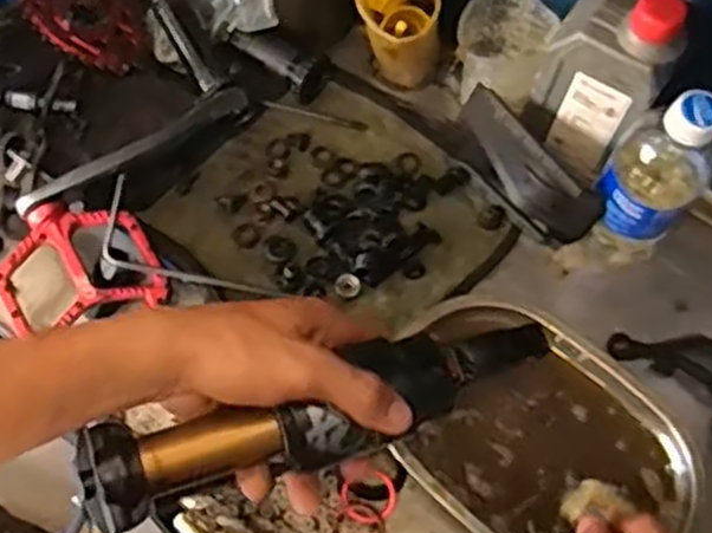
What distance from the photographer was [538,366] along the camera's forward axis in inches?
25.70

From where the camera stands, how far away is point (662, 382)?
67.1 centimetres

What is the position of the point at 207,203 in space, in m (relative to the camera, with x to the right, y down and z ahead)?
(-0.117, -0.050, 0.703)

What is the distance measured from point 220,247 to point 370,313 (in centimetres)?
12.7

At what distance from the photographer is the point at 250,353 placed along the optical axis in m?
0.427

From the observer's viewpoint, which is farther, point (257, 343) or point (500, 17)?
point (500, 17)

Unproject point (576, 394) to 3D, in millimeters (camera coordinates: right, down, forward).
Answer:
(153, 89, 644)

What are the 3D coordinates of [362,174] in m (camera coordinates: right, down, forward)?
(0.005, -0.072, 0.706)

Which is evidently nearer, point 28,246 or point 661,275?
point 28,246

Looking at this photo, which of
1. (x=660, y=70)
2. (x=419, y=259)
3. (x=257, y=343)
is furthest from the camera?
(x=419, y=259)

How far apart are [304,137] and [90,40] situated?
201 millimetres

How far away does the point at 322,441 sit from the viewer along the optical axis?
0.454 metres

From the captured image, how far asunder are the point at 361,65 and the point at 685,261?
12.00 inches

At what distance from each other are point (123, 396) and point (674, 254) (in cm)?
46.4

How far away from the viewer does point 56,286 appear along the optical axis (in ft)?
2.220

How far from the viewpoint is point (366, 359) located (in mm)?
484

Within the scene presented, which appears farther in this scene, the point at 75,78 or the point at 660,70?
the point at 75,78

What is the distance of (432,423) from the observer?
0.633 meters

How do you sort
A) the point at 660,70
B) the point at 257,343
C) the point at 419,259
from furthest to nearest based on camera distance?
the point at 419,259
the point at 660,70
the point at 257,343

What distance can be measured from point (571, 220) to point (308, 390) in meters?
0.312

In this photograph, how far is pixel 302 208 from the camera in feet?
2.292

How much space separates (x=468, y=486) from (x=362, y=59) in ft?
1.196

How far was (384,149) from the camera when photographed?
729 mm
